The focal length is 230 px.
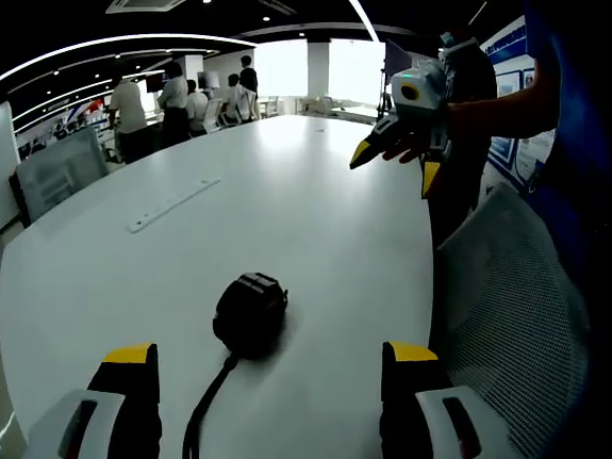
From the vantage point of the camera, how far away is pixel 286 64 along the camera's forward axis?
4.379 metres

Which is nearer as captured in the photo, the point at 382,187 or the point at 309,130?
the point at 382,187

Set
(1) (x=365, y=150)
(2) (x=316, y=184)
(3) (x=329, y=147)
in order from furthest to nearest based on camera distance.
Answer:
(3) (x=329, y=147) > (2) (x=316, y=184) > (1) (x=365, y=150)

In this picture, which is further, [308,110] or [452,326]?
[308,110]

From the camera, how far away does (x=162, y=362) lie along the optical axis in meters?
0.191

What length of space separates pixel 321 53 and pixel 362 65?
99.8 centimetres

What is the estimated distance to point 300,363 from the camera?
0.720 feet

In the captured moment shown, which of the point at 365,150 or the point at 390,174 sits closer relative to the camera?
the point at 365,150

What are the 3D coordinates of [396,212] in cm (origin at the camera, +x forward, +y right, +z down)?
(50.3, 21.4, -4.0)

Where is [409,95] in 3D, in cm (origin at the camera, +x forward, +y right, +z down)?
(25.1, 14.9, -18.6)

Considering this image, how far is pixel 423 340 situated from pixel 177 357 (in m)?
0.308

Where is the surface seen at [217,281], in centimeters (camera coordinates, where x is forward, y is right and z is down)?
(30.6, -12.8, 7.6)

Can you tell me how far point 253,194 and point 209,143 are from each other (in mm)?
641

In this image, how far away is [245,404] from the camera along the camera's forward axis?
6.84 inches

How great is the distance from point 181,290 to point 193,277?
29 millimetres

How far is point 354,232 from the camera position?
0.426 metres

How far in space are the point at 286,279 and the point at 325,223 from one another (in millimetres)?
164

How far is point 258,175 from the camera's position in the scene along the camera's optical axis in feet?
2.053

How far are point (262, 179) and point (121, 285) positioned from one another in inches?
17.54

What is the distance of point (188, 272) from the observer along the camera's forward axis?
0.313 metres

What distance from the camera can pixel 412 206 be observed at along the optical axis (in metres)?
0.540

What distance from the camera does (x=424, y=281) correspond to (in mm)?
330

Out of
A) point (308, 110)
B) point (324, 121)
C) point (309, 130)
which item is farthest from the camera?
point (308, 110)
